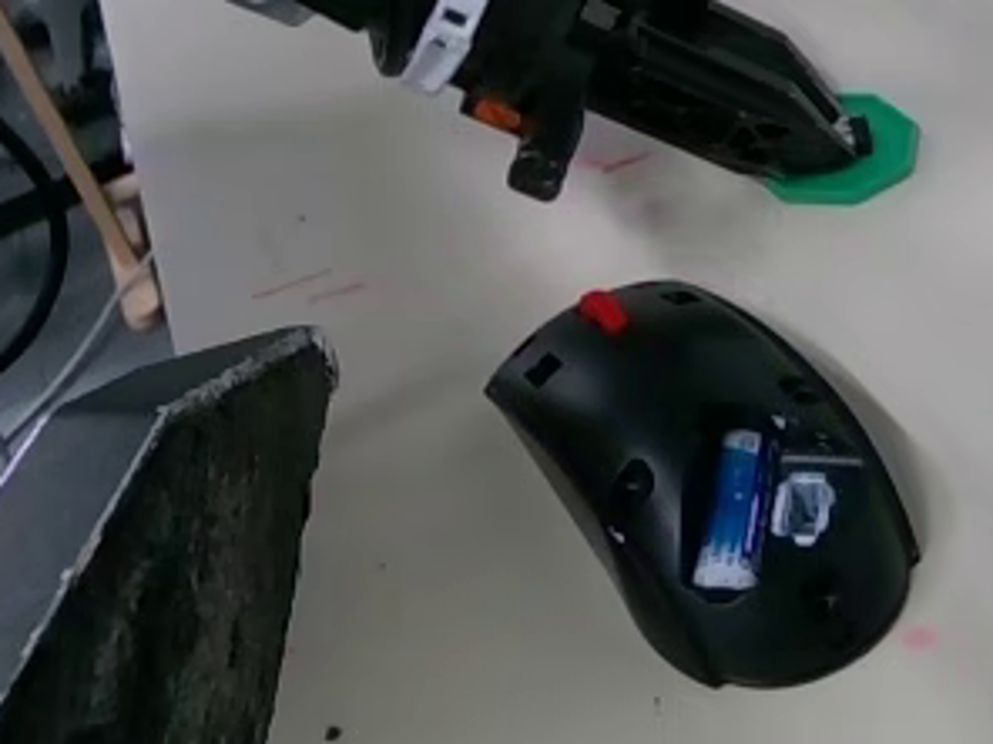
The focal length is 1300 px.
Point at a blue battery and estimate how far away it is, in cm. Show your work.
Location: (733, 507)
Endpoints: (721, 590), (756, 433)
Size in the image = sqrt((756 - 721)**2 + (590 - 433)**2) = 161 px
Physical size ~ 3.3 cm
Distance from the camera = focal length * physical size / size in the image = 1300 * 3.3 / 161 = 26.6 cm
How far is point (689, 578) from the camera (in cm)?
25.2
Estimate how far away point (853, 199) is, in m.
0.347
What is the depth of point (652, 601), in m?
0.256
